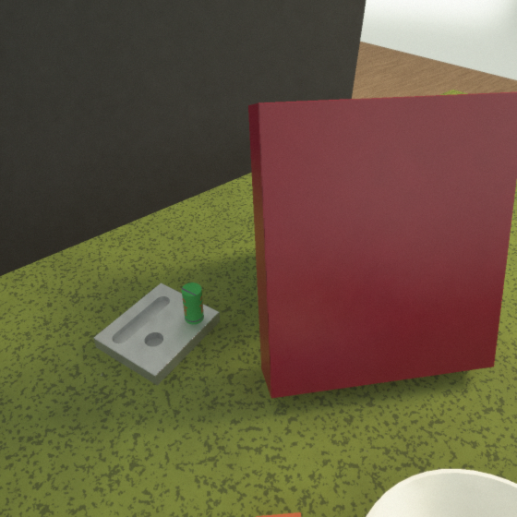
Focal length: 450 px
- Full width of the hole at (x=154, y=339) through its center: 0.015m
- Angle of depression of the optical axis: 39°
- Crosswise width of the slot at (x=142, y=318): 0.013m
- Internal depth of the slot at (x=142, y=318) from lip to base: 0.005m
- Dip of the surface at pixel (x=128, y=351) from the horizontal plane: 0°
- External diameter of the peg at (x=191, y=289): 0.016m
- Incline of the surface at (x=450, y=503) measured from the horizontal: 51°
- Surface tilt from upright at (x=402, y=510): 38°
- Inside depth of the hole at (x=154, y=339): 0.007m
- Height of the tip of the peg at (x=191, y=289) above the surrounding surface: 0.033m
